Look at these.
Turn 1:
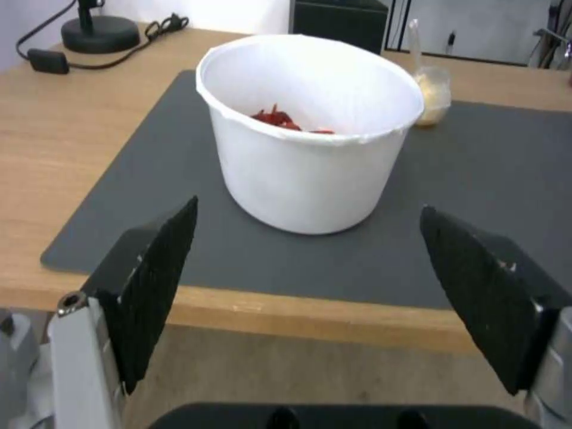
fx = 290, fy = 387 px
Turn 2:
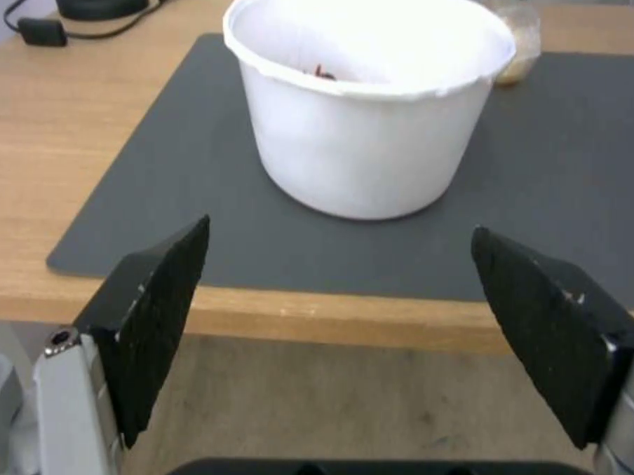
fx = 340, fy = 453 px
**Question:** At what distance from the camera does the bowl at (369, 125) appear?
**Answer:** Around 0.21 m.

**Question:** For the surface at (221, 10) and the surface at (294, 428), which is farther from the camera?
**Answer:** The surface at (294, 428) is more distant.

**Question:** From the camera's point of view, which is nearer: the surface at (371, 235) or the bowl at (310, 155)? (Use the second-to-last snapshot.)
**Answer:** It looks like the bowl at (310, 155) is nearer.

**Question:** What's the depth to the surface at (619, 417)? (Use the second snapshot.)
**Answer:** That's 0.07 m.

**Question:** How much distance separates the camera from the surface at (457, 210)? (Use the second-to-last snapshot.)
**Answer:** Roughly 0.33 m from the viewpoint.

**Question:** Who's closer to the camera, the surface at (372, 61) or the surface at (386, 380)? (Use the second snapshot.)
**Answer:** That's the surface at (372, 61).

